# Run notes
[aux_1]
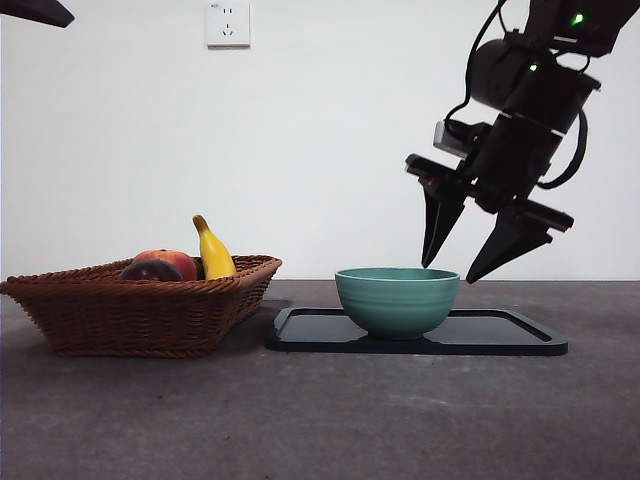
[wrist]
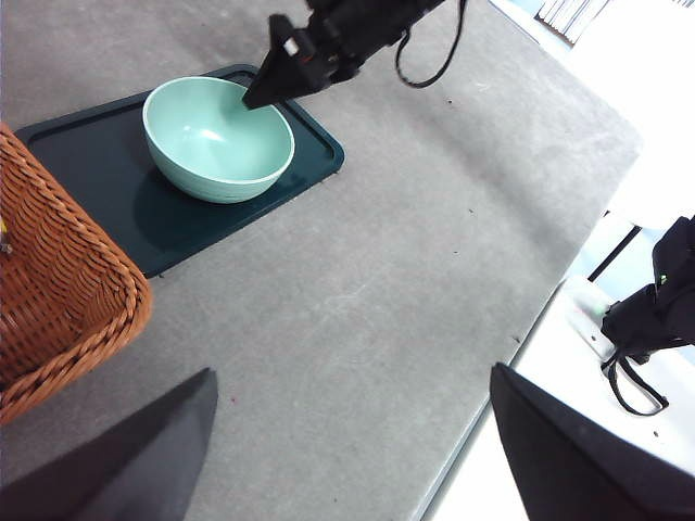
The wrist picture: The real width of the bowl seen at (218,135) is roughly 4.8 inches.
